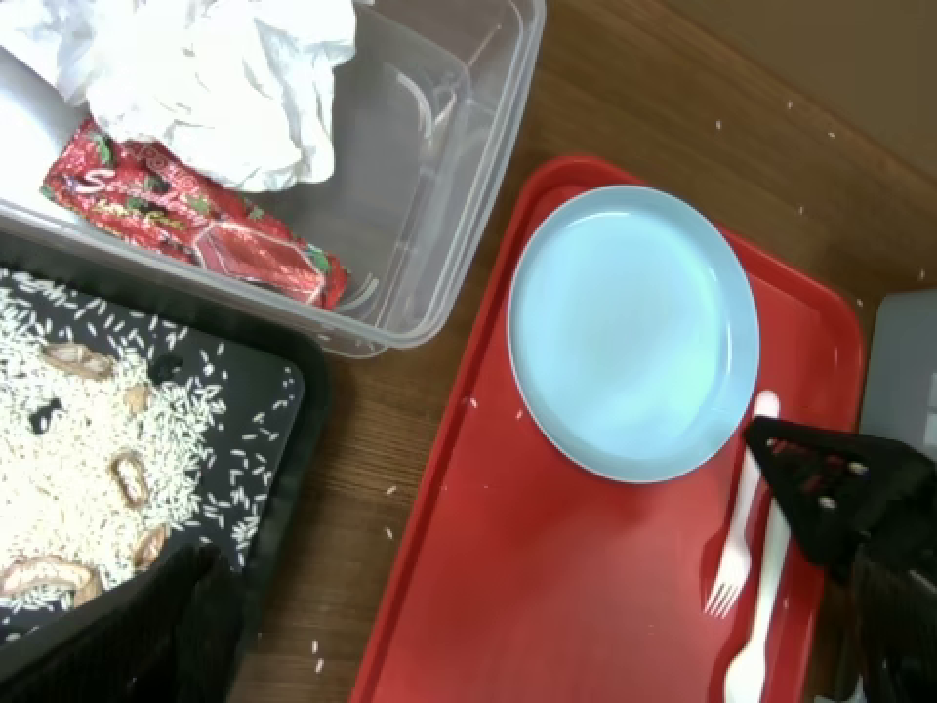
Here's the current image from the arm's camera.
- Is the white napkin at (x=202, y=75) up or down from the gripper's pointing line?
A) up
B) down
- A) up
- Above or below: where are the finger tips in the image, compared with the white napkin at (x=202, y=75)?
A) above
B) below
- B) below
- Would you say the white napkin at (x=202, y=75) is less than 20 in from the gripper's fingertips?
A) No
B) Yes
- B) Yes
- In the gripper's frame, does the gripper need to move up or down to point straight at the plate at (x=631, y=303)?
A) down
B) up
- A) down
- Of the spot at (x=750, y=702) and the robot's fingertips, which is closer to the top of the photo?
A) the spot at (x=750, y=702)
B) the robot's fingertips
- B) the robot's fingertips
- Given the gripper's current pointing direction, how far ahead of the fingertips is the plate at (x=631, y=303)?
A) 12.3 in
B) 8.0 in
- A) 12.3 in
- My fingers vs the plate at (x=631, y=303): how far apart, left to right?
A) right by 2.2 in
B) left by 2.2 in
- A) right by 2.2 in
